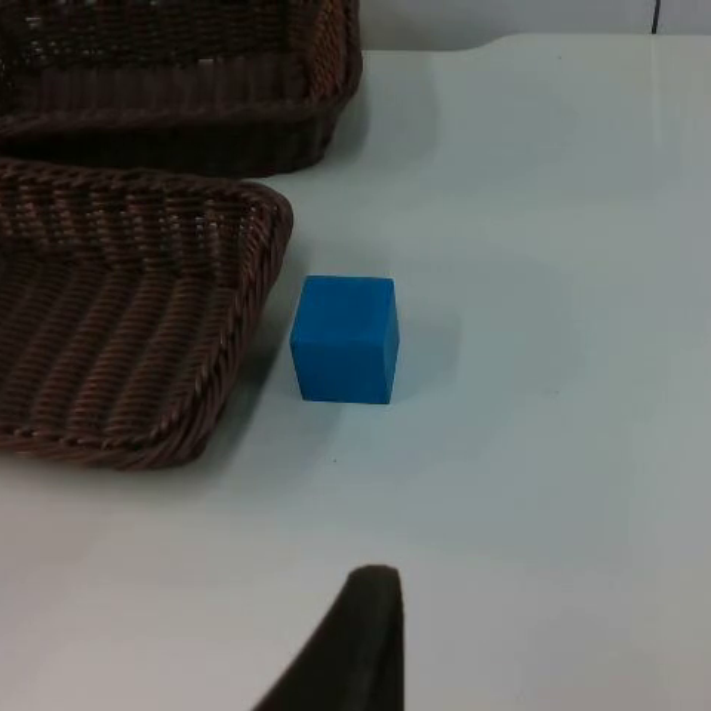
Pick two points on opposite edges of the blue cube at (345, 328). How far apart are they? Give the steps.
Physical span ≈ 6.7 cm
Edge pixels: (341, 400), (348, 277)
Apparent span = √((348 − 341)² + (400 − 277)²) = 123 px
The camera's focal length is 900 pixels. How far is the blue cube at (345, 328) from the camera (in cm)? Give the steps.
Distance = focal length × physical span ÷ apparent span = 900 × 6.7 ÷ 123 = 49.0 cm
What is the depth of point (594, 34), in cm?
72.3
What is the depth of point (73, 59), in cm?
69.2
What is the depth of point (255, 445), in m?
0.48
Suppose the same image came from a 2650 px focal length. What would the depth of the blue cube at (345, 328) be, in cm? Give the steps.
Distance = focal length × physical span ÷ apparent span = 2650 × 6.7 ÷ 123 = 144.3 cm
